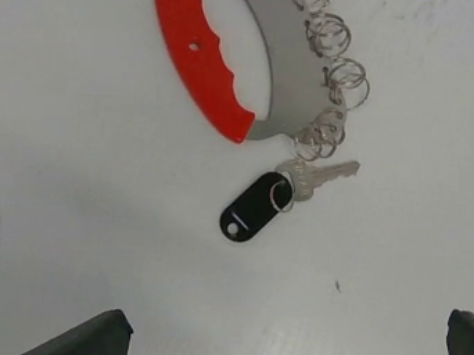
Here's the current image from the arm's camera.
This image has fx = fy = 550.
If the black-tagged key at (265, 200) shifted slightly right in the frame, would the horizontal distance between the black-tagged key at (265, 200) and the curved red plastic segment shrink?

no

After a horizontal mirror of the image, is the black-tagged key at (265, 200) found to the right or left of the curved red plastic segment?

left

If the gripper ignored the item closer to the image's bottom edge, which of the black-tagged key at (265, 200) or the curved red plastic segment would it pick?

the curved red plastic segment

